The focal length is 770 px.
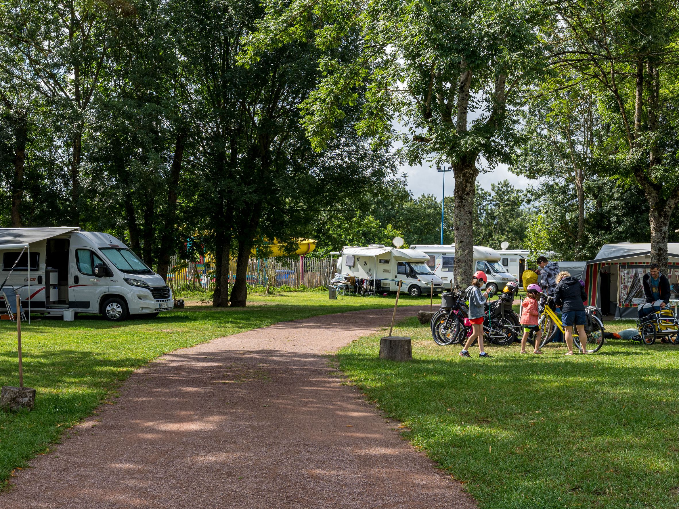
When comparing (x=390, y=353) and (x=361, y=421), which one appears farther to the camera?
(x=390, y=353)

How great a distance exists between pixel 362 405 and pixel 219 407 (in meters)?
1.68

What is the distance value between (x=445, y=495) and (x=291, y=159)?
2159cm

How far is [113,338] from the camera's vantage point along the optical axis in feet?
53.3

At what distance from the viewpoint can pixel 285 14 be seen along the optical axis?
58.1 feet

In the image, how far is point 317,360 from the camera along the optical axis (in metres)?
13.2

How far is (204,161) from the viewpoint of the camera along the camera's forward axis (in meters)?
26.1

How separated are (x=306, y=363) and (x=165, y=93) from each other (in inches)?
582

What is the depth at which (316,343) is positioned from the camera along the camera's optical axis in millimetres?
15869

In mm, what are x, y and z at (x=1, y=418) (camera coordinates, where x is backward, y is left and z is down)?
(-7800, 3411, 1672)

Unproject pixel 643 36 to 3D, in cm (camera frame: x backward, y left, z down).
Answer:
(-1622, -634, -452)

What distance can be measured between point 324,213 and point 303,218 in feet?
3.99

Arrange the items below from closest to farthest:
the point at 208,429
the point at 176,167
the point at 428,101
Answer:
the point at 208,429, the point at 428,101, the point at 176,167

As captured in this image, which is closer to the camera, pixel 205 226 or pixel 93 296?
pixel 93 296

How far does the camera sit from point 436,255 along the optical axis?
37704 mm

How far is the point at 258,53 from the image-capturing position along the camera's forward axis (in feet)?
71.7

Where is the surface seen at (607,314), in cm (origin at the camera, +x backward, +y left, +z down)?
(-2430, -857, 195)

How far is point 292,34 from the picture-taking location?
18.6 meters

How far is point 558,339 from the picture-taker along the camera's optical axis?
16233mm

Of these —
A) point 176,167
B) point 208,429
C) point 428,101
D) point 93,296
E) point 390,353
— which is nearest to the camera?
point 208,429

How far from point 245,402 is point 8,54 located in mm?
19765

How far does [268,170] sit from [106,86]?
5.88 m

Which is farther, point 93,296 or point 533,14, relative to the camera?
point 93,296
